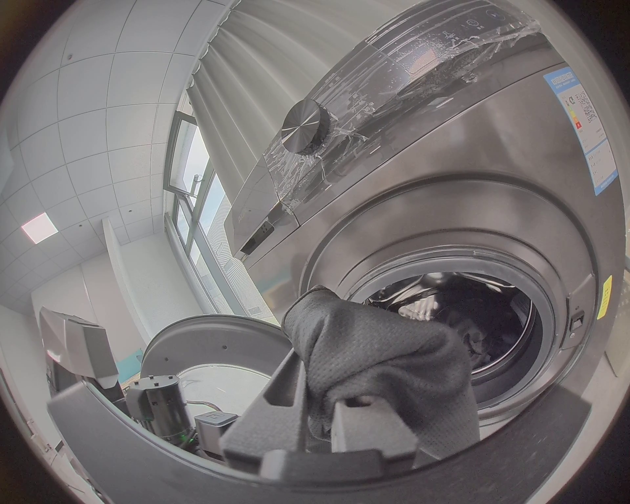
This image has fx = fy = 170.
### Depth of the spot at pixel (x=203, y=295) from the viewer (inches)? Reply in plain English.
The camera is separated from the spot at pixel (x=203, y=295) by 128.6 inches.

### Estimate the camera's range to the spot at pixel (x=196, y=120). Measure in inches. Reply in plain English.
Looking through the camera, the spot at pixel (x=196, y=120) is about 45.4 inches away.

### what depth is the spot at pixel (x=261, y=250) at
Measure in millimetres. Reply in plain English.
Along the camera's viewing axis, the spot at pixel (x=261, y=250) is 300 millimetres out.

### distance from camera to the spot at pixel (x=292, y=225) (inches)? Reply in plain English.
The range from the camera to the spot at pixel (x=292, y=225) is 9.1 inches.

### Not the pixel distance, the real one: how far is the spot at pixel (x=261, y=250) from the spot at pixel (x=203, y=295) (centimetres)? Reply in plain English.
The spot at pixel (x=261, y=250) and the spot at pixel (x=203, y=295) are 389.7 centimetres apart.

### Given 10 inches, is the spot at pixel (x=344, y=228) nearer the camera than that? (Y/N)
Y.

